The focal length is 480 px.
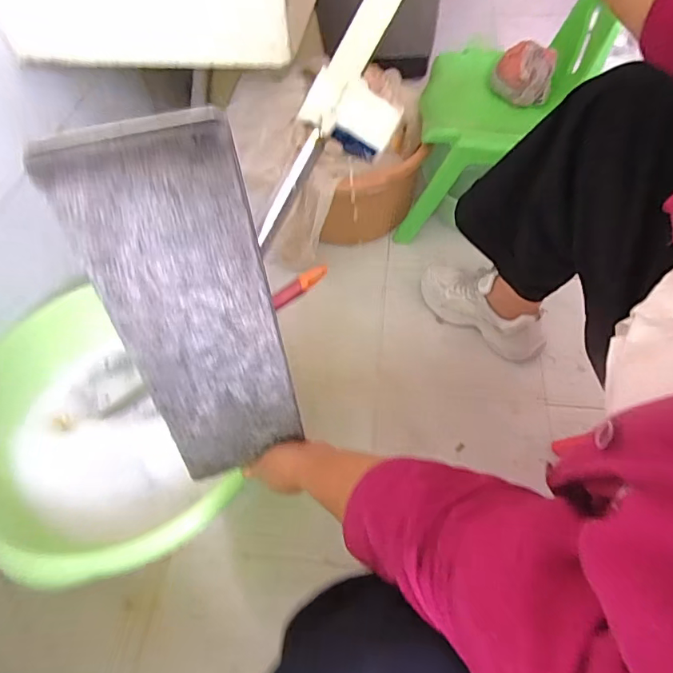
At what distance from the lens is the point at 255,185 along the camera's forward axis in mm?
906

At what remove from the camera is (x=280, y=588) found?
2.198ft

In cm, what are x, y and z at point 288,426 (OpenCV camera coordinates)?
(-5.9, 10.9, 57.9)

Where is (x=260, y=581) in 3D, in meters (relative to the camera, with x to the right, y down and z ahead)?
(-0.109, 0.354, 0.687)

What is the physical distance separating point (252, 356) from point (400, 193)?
63.8 centimetres

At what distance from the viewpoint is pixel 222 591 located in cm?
70.1

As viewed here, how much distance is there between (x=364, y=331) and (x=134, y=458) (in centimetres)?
47.4

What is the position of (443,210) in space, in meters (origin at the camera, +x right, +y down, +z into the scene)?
(0.227, -0.267, 1.011)

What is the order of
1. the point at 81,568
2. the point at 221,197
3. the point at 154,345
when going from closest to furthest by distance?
the point at 221,197 → the point at 154,345 → the point at 81,568

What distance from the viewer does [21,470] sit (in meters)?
0.665

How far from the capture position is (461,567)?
0.240 m

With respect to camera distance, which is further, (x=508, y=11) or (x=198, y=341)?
(x=508, y=11)

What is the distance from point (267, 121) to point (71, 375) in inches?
22.94

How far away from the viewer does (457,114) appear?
0.912 m

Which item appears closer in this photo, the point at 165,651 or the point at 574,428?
the point at 165,651

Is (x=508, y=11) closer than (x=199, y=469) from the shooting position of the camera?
No

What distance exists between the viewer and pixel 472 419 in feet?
2.768

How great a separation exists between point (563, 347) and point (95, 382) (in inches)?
33.78

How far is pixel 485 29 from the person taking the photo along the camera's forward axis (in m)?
1.621

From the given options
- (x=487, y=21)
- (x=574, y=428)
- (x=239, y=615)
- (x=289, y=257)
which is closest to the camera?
(x=239, y=615)

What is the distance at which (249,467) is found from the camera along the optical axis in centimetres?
61.2

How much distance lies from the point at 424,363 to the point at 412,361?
2.5cm

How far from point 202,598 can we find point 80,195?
0.609 meters
